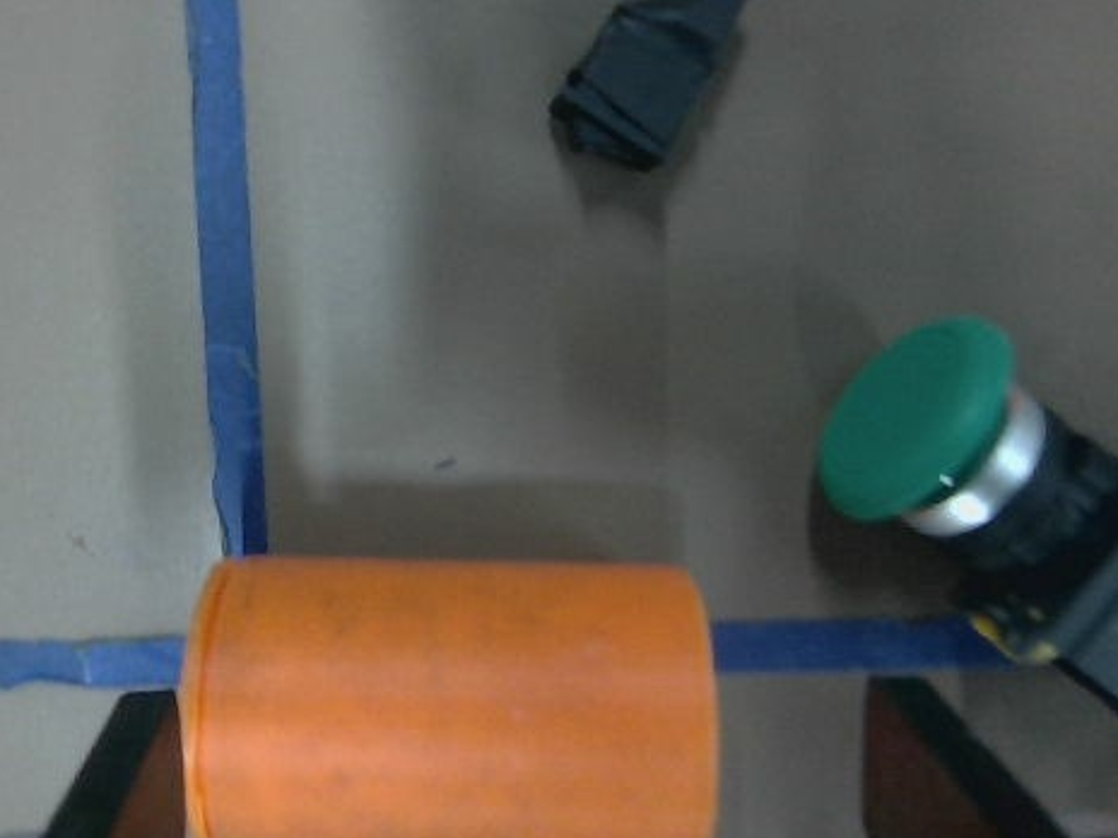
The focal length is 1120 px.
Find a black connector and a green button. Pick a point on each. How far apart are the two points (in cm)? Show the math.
Black connector: at (649, 90), depth ≈ 18.7 cm
Green button: at (926, 429), depth ≈ 17.3 cm
Offset in the image plane ≈ 6.8 cm
Depth offset = 18.7 − 17.3 = 1.4 cm
Total distance = √(offset in the image plane² + depth offset²) = √(6.8² + 1.4²) = 6.9 cm
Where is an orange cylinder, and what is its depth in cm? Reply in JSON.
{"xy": [451, 706], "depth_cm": 15.9}
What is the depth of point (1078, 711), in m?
0.208
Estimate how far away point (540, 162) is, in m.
0.204
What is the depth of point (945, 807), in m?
0.121
